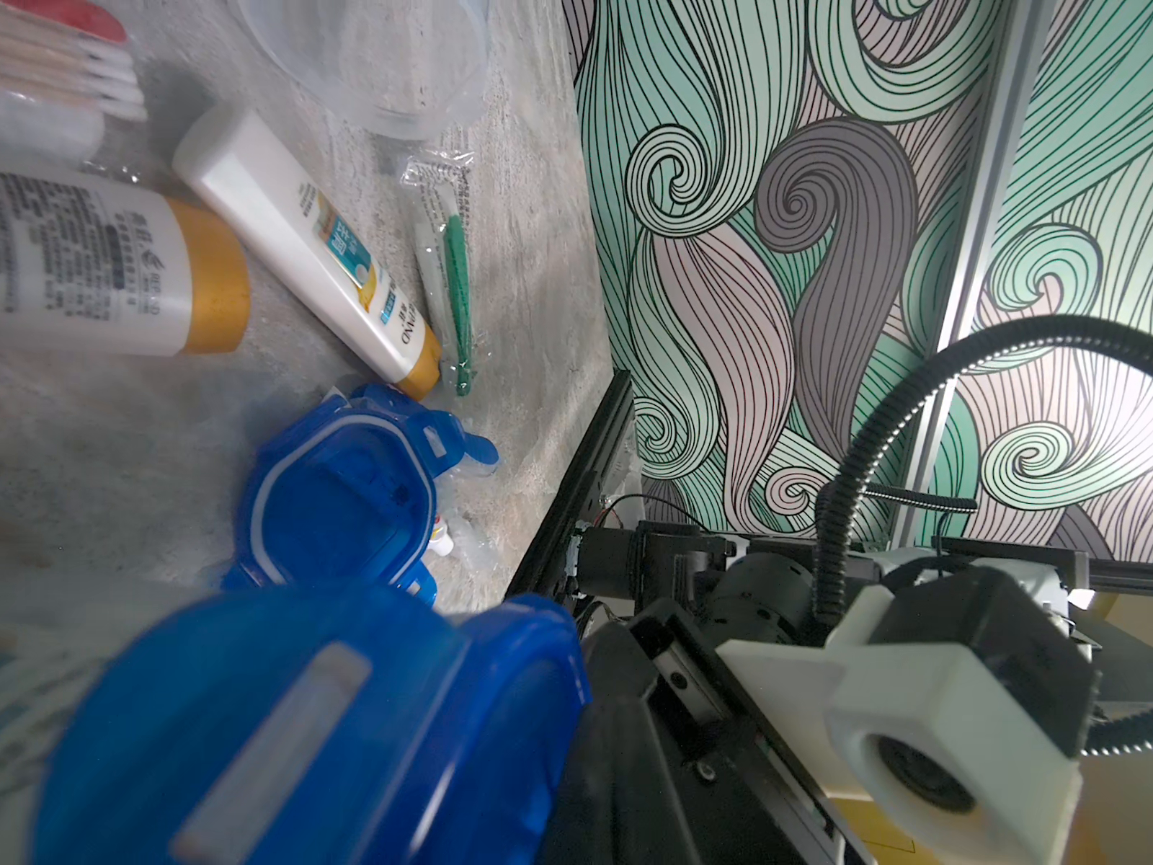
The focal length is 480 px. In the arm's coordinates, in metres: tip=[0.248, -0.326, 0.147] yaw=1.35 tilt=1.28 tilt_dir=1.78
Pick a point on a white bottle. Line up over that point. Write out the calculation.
White bottle: at (234, 160)
Spot straight below the gripper: (146, 621)
Gap right in the picture ≈ 0.018 m
Gap up in the picture ≈ 0.126 m
Picture right, in the arm's axes = (cos(yaw), sin(yaw)) = (cos(1.35), sin(1.35)) = (0.219, 0.976)
Picture up, in the arm's axes = (-sin(yaw), cos(yaw)) = (-0.976, 0.219)
Move = gap right × picture right + gap up × picture up = 0.018 × (0.219, 0.976) + 0.126 × (-0.976, 0.219) = (-0.119, 0.045) m
Goal = tip + move = (0.248, -0.326) + (-0.119, 0.045) = (0.129, -0.281) m
Distance to move = √((-0.119)² + 0.045²) = 0.127 m
Lined up before the move (within 0.02 m)? 0.127 ≥ 0.02, so no
